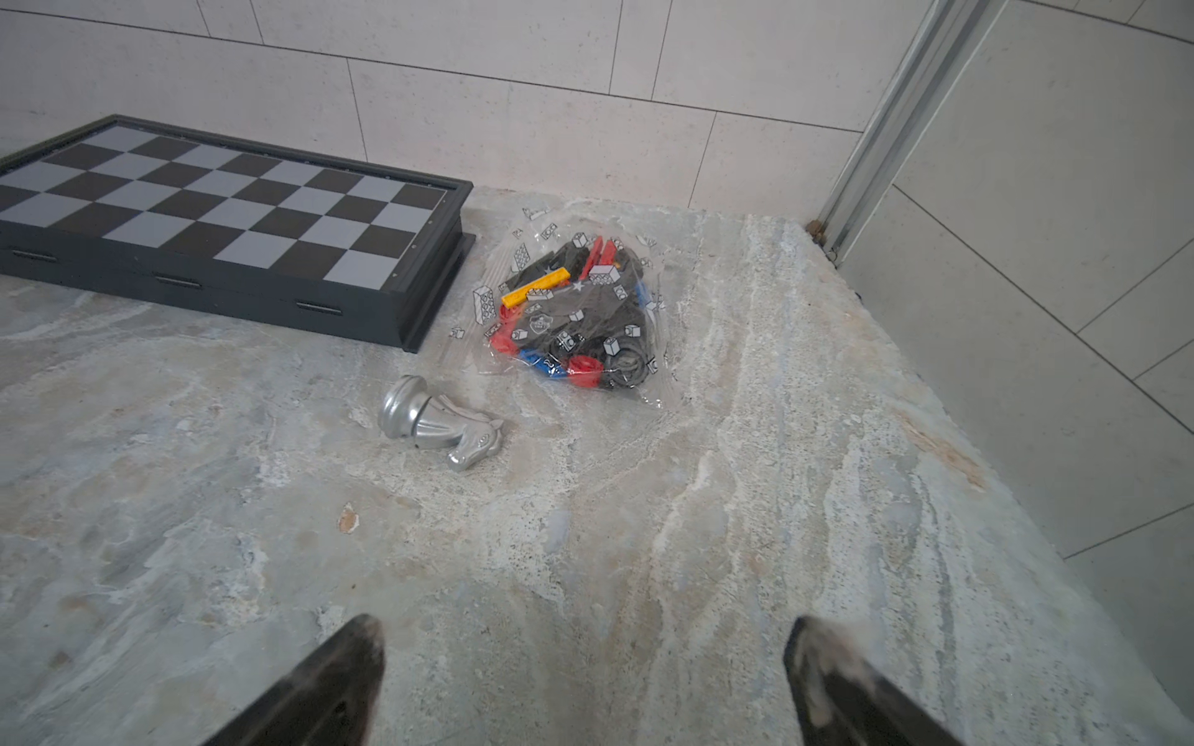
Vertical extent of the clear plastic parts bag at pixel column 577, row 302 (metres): 0.039
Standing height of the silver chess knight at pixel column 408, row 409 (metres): 0.028
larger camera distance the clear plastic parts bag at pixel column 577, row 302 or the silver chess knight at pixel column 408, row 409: clear plastic parts bag
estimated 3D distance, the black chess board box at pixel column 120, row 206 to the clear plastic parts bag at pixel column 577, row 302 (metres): 0.253
